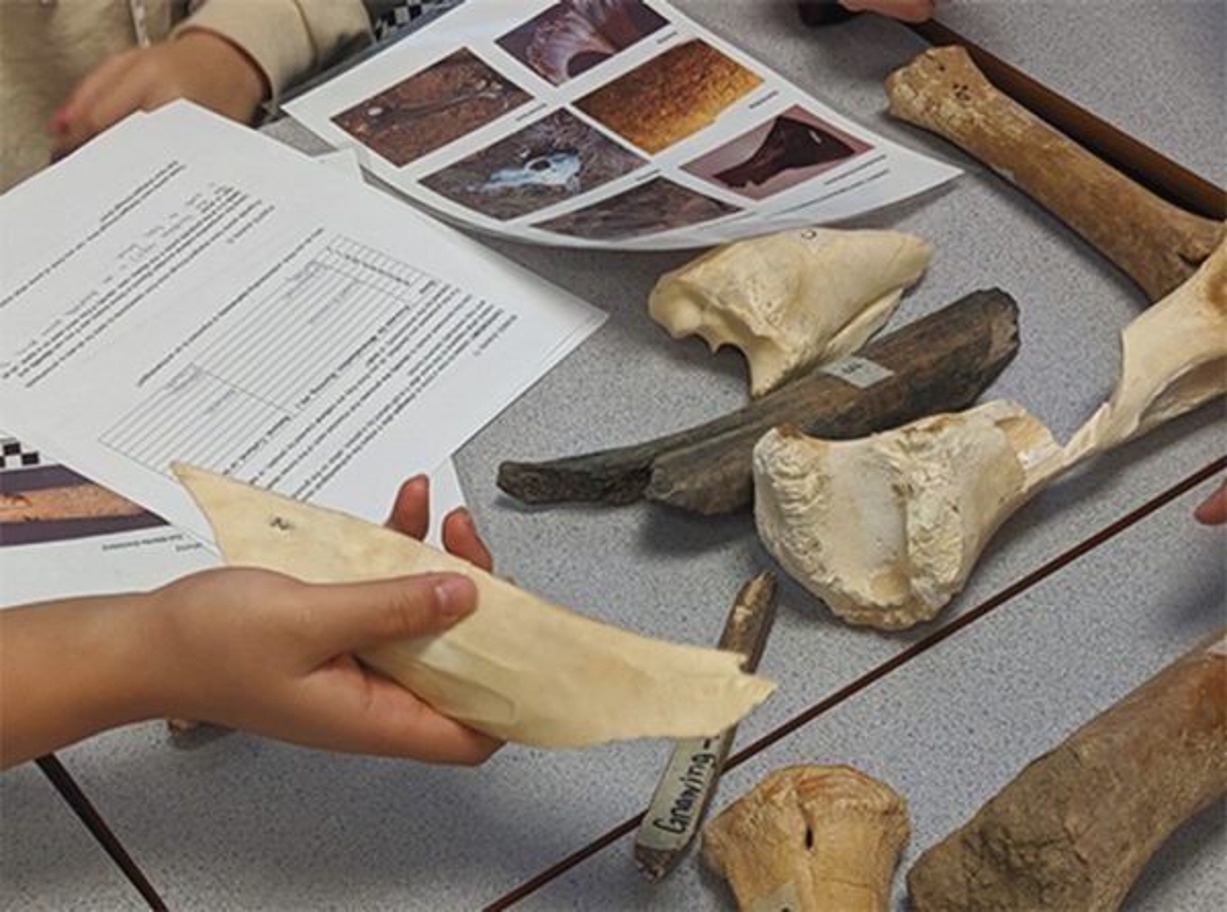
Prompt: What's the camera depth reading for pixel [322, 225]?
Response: 127.2 cm.

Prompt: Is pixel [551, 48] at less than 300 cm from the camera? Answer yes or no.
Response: Yes.

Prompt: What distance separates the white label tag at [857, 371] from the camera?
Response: 116.1 cm.

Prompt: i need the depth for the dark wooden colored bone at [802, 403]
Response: 114.4 cm.

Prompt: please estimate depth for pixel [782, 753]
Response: 103.6 cm.

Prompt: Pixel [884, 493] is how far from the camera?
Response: 107.8 cm.

